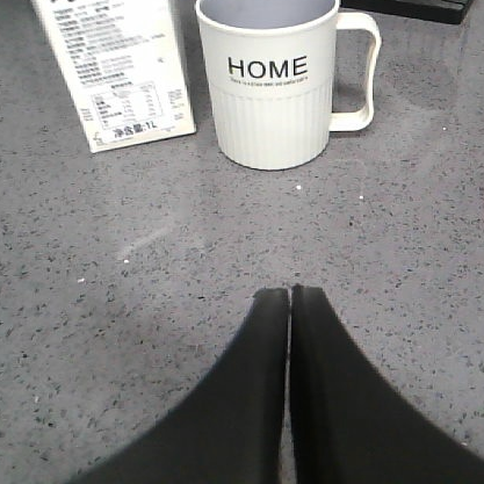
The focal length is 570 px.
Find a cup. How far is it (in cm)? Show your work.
Pixel: (272, 117)
Endpoints: (208, 82), (378, 54)
Apparent size = sqrt((378 - 208)^2 + (82 - 54)^2) = 172 px
True size ≈ 10.5 cm
Distance = focal length * true size / apparent size = 570 * 10.5 / 172 = 34.8 cm
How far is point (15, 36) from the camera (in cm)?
53.9
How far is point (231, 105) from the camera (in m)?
0.343
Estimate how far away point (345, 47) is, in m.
0.506
